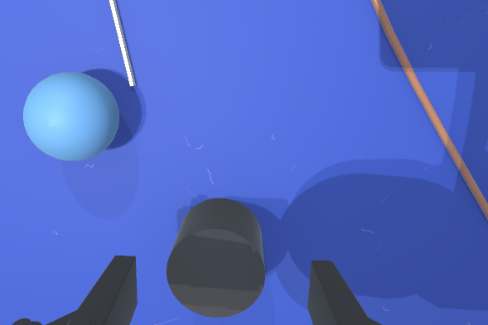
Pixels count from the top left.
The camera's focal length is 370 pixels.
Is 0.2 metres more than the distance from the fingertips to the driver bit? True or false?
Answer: True
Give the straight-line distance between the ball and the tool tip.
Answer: Roughly 0.089 metres
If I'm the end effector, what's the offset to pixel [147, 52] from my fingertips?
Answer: Left: 0.037 metres / up: 0.087 metres / forward: 0.056 metres
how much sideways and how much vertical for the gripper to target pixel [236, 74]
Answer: Right: 0.006 metres / up: 0.077 metres
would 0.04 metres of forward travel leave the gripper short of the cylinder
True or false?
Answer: False
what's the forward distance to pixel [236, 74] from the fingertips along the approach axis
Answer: Roughly 0.055 metres
